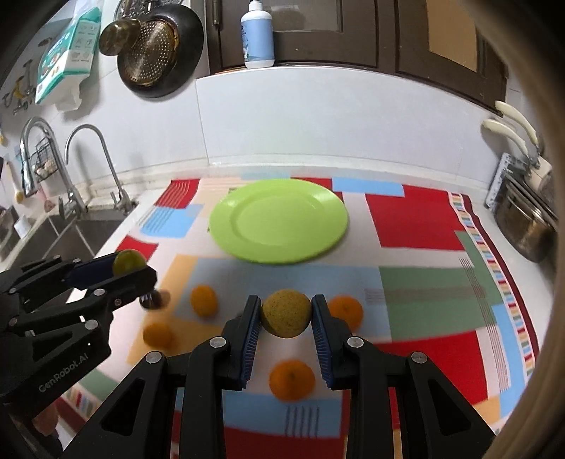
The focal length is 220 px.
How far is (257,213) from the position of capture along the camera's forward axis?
1.207ft

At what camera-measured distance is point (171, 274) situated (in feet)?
0.918

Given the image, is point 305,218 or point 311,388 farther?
point 305,218

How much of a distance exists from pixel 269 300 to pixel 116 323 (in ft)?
0.838

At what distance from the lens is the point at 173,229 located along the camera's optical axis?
358mm

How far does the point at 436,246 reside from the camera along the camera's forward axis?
0.302 metres

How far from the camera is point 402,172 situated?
406 millimetres

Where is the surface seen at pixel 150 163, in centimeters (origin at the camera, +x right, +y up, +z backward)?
(-35.3, 20.9, -46.2)

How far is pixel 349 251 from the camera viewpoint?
0.304 meters

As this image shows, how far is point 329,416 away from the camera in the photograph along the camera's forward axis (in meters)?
0.149

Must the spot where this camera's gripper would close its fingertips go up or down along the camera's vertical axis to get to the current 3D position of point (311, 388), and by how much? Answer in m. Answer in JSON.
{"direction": "down", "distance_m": 0.087}

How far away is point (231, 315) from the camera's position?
235 mm

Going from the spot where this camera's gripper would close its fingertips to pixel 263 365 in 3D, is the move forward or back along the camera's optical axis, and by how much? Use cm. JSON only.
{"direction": "forward", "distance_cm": 6.2}

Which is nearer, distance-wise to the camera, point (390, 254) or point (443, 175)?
point (390, 254)

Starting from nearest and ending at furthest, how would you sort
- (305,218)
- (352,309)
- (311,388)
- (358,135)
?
(311,388)
(352,309)
(305,218)
(358,135)

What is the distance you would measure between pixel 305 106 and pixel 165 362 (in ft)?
1.409

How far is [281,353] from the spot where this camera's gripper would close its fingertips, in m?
0.104

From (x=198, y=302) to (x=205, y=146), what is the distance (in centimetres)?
36.1

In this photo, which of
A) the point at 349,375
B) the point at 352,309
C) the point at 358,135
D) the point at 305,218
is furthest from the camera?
the point at 358,135

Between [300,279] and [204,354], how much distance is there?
0.676ft

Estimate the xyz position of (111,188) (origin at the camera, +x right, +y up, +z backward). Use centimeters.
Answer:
(-54.3, 17.1, -50.1)

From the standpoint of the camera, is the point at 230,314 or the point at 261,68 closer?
the point at 230,314

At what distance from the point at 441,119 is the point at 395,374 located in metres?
0.488

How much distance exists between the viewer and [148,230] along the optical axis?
35.3 cm

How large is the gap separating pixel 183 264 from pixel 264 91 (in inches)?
13.45

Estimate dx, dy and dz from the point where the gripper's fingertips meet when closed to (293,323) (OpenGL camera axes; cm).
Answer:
(0.3, -0.5, 2.3)

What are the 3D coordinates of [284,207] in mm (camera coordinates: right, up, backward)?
(-2, 62, -377)
